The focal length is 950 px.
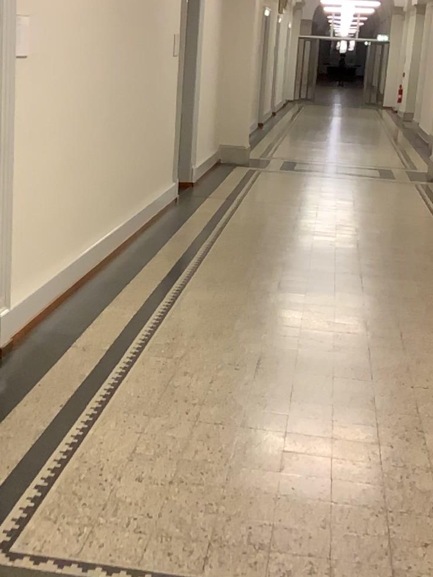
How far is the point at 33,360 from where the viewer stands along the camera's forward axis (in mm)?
4779

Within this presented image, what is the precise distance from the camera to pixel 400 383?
483 centimetres

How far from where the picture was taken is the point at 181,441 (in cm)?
401

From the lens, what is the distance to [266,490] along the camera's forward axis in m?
3.64

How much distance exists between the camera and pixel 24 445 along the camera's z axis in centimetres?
383

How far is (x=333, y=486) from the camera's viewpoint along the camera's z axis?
12.2ft

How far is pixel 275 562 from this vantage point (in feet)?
10.3

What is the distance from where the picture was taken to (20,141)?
472 cm
